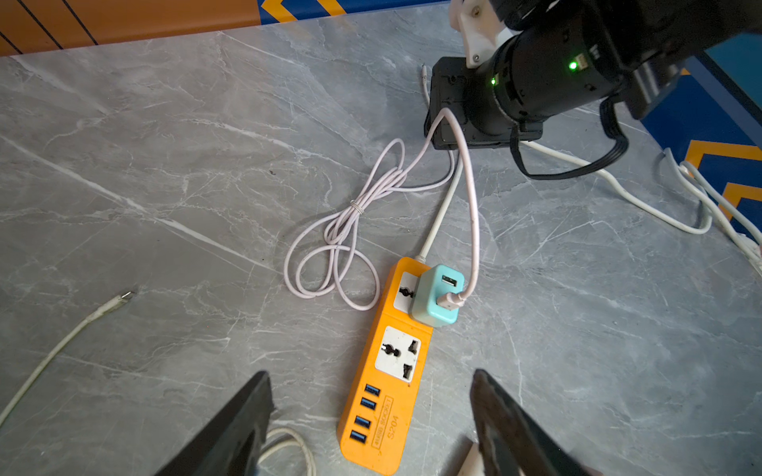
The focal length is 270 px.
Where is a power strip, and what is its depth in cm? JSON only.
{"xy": [374, 423], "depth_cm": 20.8}
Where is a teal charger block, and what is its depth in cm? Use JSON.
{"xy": [440, 281], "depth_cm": 21.0}
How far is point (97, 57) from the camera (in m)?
0.304
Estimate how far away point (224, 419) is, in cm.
7.2
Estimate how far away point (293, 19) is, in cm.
40.6
